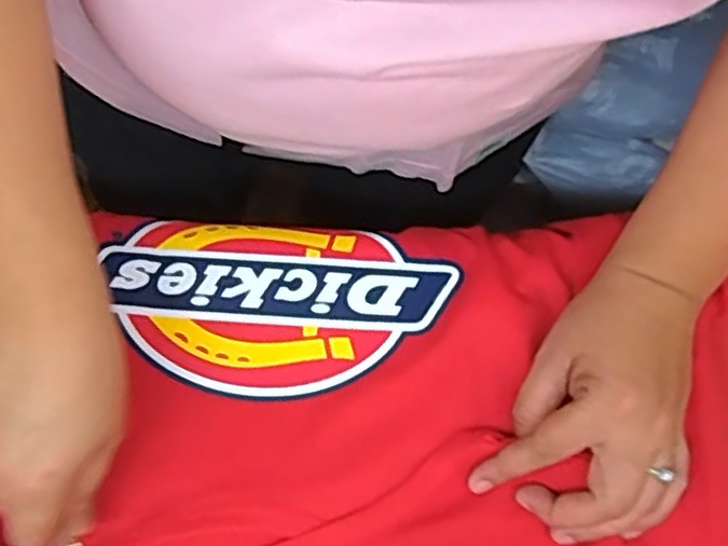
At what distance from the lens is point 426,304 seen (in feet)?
1.549

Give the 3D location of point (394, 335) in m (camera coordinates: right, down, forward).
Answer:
(0.017, 0.039, 0.465)

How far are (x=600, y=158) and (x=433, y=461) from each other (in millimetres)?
606

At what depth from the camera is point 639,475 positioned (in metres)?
0.411

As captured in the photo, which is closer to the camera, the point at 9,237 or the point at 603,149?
the point at 9,237

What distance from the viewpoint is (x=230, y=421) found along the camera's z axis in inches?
17.00

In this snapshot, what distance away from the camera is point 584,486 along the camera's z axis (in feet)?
1.397

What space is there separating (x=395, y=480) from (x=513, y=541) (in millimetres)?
73

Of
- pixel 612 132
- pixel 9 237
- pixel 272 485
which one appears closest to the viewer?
pixel 9 237

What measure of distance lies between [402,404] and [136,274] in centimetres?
17.9

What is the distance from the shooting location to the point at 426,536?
429mm

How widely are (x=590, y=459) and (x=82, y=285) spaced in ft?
0.933

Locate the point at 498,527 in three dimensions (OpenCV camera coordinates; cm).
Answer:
(7.5, 14.5, 43.6)

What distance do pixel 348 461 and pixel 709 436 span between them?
21.7 cm

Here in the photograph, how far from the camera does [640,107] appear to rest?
90.9 cm

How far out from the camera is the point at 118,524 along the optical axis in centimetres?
39.9

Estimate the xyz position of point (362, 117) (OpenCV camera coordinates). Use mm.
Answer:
(-2, -75, 375)

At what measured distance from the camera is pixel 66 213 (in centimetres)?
34.3

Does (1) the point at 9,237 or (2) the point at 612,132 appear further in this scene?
(2) the point at 612,132

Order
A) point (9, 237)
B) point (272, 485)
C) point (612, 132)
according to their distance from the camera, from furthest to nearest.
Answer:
point (612, 132) > point (272, 485) > point (9, 237)

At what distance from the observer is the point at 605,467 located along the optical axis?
41.2 centimetres

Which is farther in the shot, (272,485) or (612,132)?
(612,132)

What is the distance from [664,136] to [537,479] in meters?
0.597
